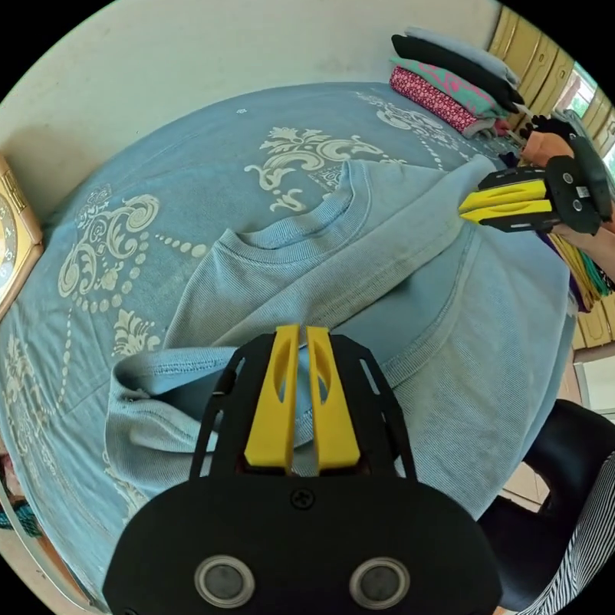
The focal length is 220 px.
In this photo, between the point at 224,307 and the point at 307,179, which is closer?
the point at 224,307

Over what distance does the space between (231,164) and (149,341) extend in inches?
12.74

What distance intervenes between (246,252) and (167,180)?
26.4 cm

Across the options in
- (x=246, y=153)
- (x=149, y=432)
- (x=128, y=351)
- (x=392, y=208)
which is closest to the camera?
(x=149, y=432)

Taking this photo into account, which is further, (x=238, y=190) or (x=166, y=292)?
(x=238, y=190)

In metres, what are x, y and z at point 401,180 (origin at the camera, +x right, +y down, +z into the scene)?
(0.157, -0.218, 0.313)

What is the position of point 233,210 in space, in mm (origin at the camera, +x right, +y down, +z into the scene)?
(-108, -146, 293)

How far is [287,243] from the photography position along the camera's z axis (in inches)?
9.96

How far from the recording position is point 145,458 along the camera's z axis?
0.457ft

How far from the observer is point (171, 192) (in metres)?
0.305

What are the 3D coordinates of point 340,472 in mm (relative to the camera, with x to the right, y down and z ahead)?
(11, 52, 55)

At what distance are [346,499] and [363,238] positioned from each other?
26.1 cm

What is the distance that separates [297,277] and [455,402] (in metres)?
0.230

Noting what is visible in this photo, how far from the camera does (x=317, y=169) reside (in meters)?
0.335

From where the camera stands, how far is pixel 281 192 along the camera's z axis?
1.016 ft

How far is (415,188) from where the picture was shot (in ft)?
1.038

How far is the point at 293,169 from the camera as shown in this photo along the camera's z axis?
0.331m

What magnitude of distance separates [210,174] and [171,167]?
10.8cm

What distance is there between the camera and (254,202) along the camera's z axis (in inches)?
11.81

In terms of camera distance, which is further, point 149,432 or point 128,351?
point 128,351

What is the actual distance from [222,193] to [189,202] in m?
0.056

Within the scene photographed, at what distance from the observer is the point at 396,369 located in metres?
0.174

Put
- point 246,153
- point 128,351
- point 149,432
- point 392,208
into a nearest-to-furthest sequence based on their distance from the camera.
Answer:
point 149,432
point 128,351
point 392,208
point 246,153
